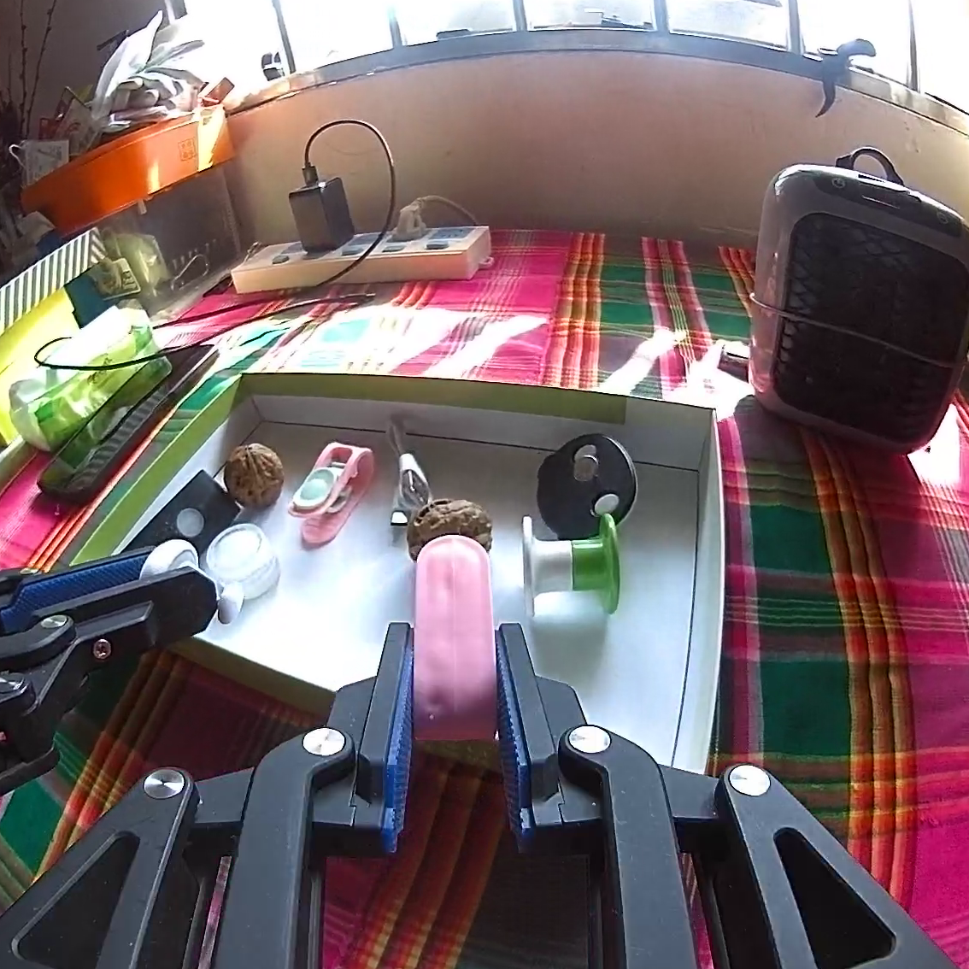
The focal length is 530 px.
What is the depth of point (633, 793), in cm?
6.5
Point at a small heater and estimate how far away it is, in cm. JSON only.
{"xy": [867, 271], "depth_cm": 15.3}
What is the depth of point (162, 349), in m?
0.375
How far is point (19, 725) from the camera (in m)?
0.064
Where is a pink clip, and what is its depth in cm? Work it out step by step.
Pixel: (340, 476)
Opposite edges: (301, 537), (359, 447)
Size in the image = √((359 − 301)² + (537 − 447)²) = 107 px
Physical size ≈ 4.7 cm
Distance = focal length × physical size ÷ size in the image = 530 × 4.7 ÷ 107 = 23.3 cm
